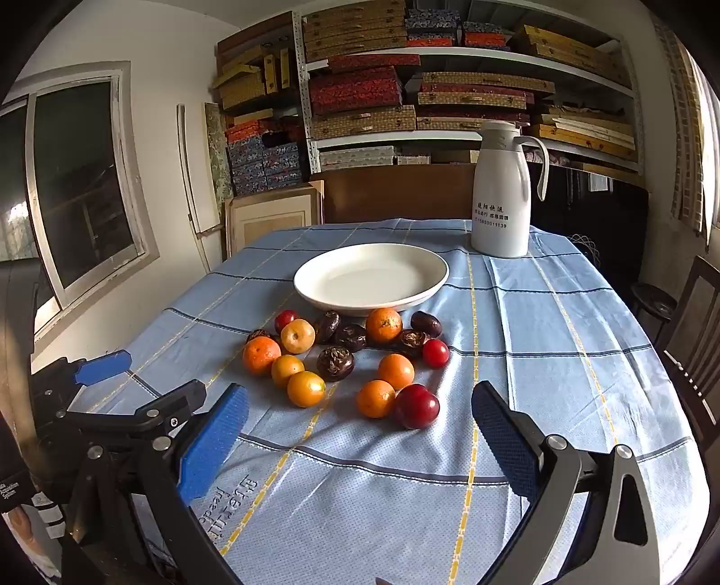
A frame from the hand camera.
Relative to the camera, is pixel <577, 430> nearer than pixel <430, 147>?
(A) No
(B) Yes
B

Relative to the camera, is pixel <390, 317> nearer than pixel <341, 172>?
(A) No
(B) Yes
B

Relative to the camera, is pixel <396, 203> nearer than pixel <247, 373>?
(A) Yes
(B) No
B

